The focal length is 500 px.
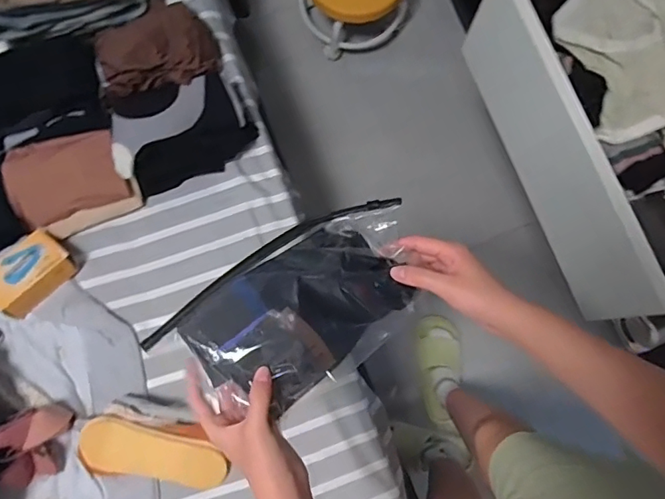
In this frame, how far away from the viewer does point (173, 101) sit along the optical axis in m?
0.770

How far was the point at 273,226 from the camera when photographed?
802 mm

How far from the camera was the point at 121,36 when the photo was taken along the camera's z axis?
2.576 feet

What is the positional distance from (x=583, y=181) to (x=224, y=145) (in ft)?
1.752

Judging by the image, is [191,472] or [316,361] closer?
[316,361]

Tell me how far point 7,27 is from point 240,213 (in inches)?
17.52

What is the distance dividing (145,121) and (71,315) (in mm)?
317

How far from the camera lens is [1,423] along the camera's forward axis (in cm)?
67.9

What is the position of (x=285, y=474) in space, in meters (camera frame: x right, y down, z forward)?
(-0.037, 0.180, 0.402)

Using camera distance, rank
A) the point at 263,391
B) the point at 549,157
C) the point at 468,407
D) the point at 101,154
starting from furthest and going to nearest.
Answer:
1. the point at 468,407
2. the point at 101,154
3. the point at 549,157
4. the point at 263,391

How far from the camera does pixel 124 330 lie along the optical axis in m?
0.770

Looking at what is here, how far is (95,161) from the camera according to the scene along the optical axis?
0.747 meters

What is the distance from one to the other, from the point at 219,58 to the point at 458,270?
2.045 ft

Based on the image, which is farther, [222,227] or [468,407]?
[468,407]

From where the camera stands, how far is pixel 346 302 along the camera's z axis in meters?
0.444

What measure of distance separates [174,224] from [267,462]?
518mm

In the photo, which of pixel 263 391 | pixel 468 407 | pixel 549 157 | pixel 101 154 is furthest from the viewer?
pixel 468 407

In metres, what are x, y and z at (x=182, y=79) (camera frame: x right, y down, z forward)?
(-0.232, -0.263, 0.779)

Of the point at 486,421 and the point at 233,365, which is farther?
the point at 486,421

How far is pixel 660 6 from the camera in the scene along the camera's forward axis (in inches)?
25.88

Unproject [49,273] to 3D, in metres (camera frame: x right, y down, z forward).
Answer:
(-0.422, 0.036, 0.747)

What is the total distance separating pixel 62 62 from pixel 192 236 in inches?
13.69

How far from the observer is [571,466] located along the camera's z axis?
595mm
